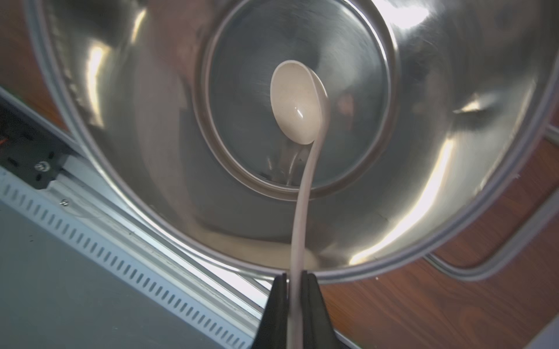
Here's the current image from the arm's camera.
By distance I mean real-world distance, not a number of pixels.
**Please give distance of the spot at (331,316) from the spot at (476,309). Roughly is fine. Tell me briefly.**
Approximately 23 centimeters.

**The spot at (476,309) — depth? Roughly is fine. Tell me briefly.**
About 31 centimeters.

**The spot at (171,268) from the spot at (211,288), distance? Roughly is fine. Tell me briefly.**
My estimate is 7 centimeters.

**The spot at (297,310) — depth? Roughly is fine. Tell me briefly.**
I'd say 8 centimeters.

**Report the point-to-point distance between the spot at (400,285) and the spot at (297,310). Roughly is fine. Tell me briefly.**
That's roughly 31 centimeters.

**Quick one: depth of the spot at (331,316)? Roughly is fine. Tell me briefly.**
I'd estimate 32 centimeters.

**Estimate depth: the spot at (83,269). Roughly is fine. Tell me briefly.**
Estimated at 31 centimeters.

